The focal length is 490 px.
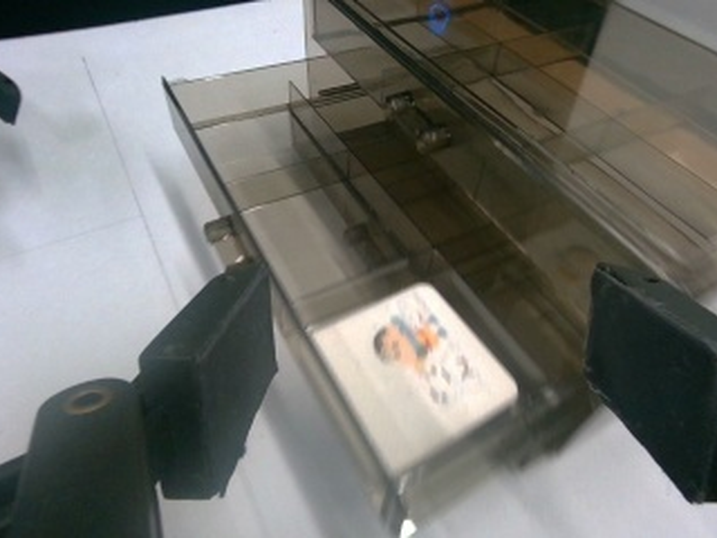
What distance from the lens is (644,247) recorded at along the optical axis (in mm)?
99

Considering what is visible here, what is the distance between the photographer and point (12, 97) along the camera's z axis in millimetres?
266

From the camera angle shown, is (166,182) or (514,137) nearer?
(514,137)

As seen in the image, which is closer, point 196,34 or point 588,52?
point 588,52

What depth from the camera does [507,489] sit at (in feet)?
0.60

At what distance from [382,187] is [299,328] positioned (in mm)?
89

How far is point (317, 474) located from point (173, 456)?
12.6cm

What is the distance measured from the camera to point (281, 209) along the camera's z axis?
28.0 cm

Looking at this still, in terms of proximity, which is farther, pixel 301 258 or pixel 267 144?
pixel 267 144

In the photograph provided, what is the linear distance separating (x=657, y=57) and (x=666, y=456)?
194 millimetres

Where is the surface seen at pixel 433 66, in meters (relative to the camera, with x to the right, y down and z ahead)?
(0.028, -0.076, 0.181)

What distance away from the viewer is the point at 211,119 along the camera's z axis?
0.865 ft

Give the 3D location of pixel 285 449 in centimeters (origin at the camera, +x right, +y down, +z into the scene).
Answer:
(-2.8, 7.0, 19.2)

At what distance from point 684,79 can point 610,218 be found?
0.12 metres

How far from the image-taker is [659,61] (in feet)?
0.66

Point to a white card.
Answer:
(417, 364)

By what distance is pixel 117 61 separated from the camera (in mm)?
380

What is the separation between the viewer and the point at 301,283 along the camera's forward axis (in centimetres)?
24.5
